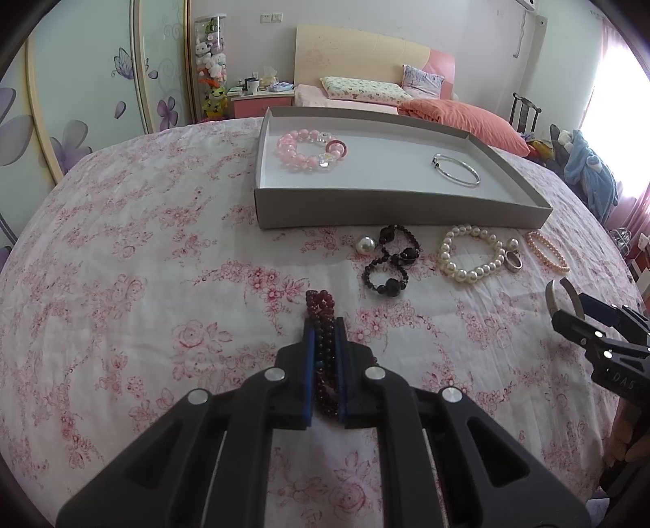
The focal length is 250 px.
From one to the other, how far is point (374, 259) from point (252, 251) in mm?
82

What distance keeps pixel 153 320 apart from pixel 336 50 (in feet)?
7.278

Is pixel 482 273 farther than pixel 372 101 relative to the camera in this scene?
No

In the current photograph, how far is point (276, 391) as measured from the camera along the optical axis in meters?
0.069

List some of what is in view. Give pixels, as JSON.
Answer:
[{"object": "dark red bead bracelet", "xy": [323, 309]}, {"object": "pink bead bracelet", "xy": [308, 152]}, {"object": "black bead bracelet", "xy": [389, 259]}]

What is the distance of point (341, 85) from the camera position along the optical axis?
143.7 centimetres

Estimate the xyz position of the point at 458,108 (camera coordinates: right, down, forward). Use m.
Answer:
(0.720, -0.841, 0.997)

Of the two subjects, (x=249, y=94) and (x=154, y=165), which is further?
(x=249, y=94)

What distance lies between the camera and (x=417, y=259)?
0.171 m

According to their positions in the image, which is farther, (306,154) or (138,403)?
(306,154)

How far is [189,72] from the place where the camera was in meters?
1.334

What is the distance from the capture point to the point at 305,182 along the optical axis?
215 mm

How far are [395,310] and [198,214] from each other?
6.47 inches

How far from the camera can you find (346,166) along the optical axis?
0.243 metres

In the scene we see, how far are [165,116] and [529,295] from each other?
1.894 metres

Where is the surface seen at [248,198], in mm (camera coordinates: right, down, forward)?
(-64, -57, 200)

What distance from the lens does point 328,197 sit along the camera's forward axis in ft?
0.521

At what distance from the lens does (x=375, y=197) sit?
0.163 metres
